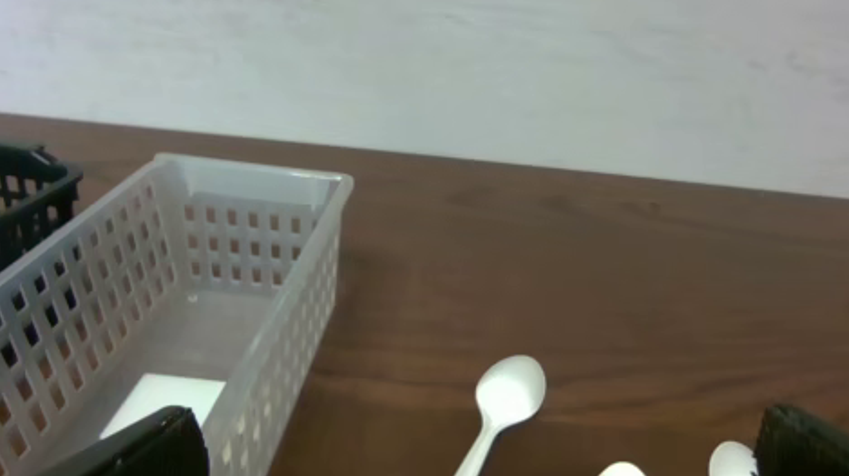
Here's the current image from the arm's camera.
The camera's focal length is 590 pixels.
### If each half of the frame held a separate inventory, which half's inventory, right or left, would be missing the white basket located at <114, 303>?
right

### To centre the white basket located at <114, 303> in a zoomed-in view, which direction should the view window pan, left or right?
left

